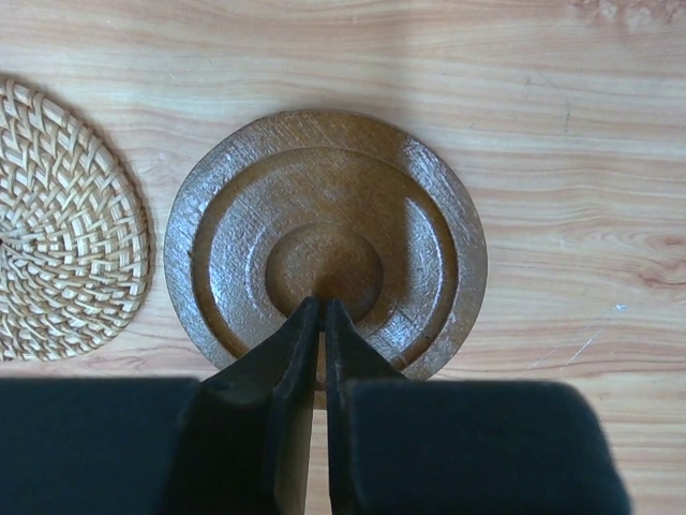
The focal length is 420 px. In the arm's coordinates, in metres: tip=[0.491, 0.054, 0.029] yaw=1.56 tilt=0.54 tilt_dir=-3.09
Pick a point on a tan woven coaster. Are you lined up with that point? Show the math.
Tan woven coaster: at (75, 249)
Spot straight below the gripper: (323, 300)
Gap right in the picture: about -0.089 m
Gap up in the picture: about 0.020 m
Picture right, in the arm's axes = (cos(yaw), sin(yaw)) = (cos(1.56), sin(1.56)) = (0.011, 1.000)
Picture up, in the arm's axes = (-sin(yaw), cos(yaw)) = (-1.000, 0.011)
Move = gap right * picture right + gap up * picture up = -0.089 * (0.011, 1.000) + 0.020 * (-1.000, 0.011) = (-0.021, -0.089) m
Goal = tip + move = (0.491, 0.054) + (-0.021, -0.089) = (0.470, -0.035) m
Length of the move = sqrt((-0.021)^2 + (-0.089)^2) = 0.091 m
Lined up (within 0.02 m)? 0.091 >= 0.02, so no
